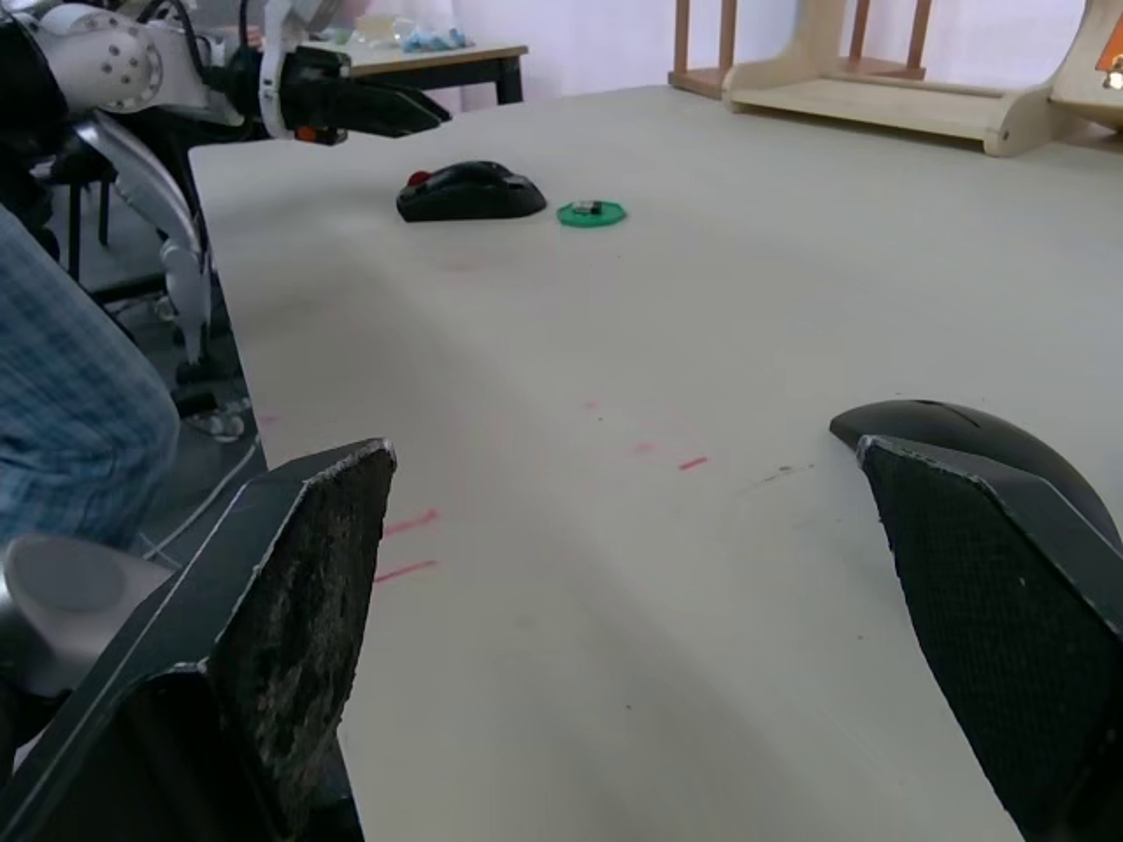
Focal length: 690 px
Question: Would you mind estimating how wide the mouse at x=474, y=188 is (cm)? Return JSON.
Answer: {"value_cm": 4.0}

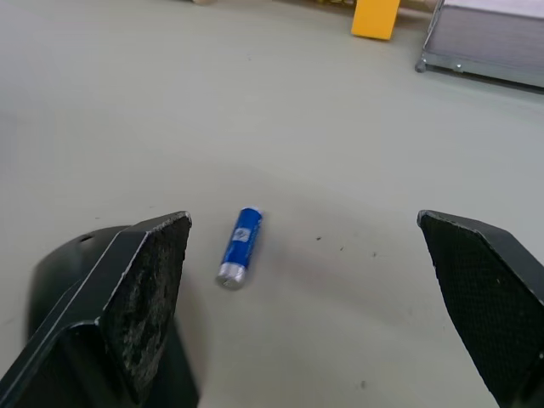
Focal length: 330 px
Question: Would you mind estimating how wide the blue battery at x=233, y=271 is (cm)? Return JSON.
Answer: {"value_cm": 1.2}

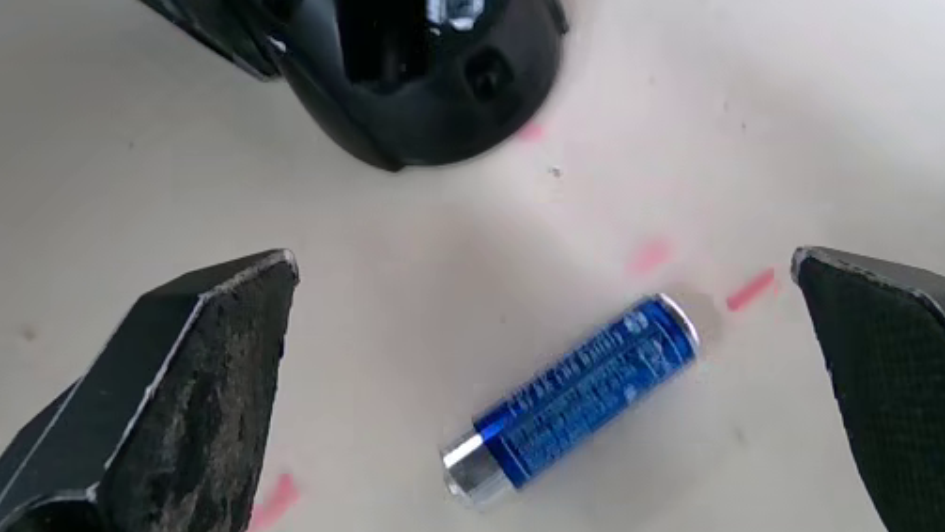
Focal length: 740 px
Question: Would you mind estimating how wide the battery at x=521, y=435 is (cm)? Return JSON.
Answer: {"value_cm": 1.3}

